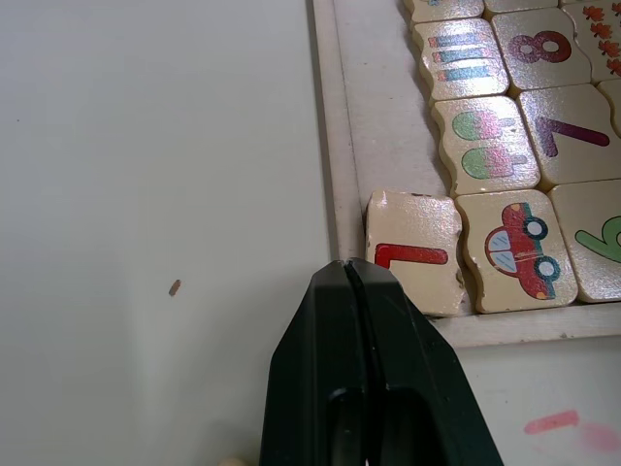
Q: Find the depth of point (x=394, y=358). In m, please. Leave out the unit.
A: 0.064
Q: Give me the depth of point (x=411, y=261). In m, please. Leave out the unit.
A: 0.111
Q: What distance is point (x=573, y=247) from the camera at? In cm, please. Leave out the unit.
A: 11.0
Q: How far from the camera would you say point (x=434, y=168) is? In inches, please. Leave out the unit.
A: 4.9
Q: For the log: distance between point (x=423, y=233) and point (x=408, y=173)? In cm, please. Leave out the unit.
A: 2.2
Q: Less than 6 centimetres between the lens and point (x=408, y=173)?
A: No.
